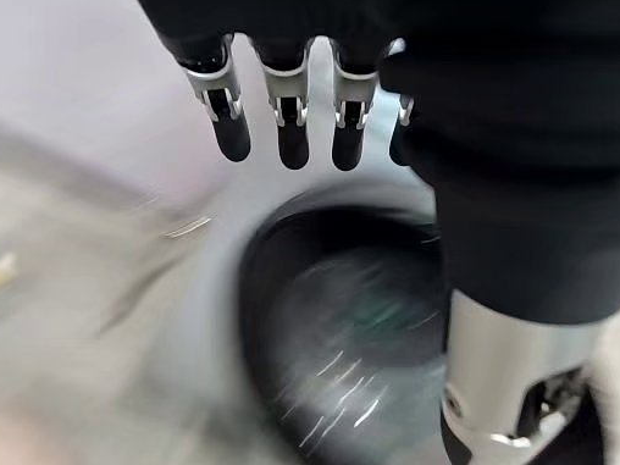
pixel [554, 374] depth estimate (inches):
3.3
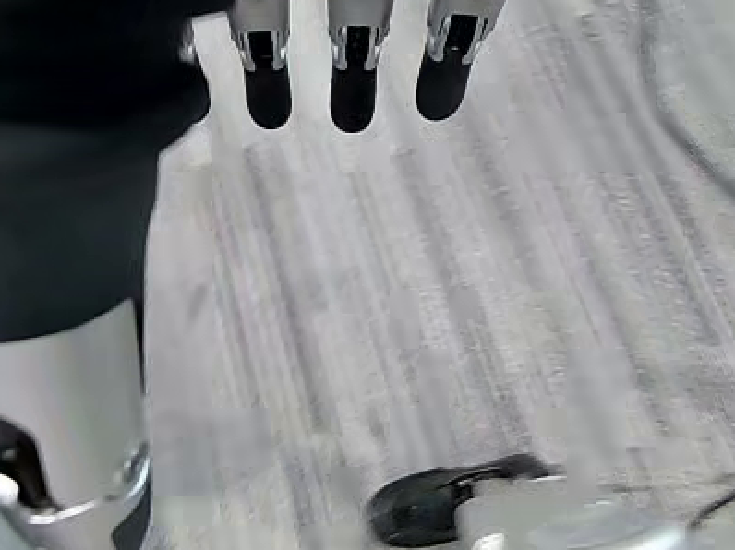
pixel [418, 179] depth estimate (inches):
26.7
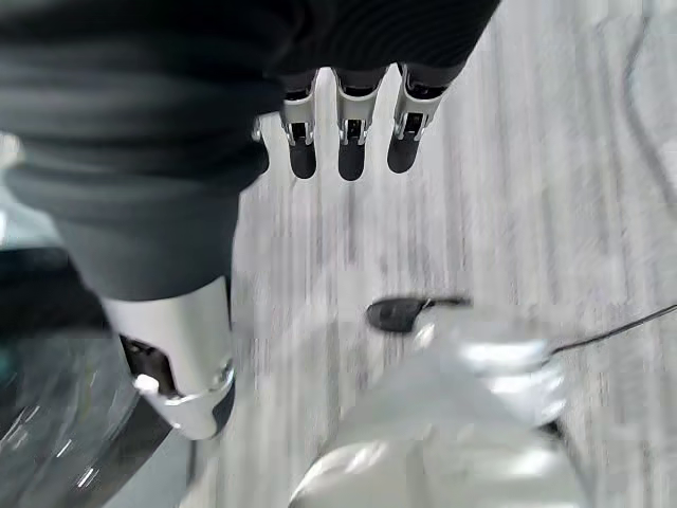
pixel [36, 377] depth estimate (inches):
17.0
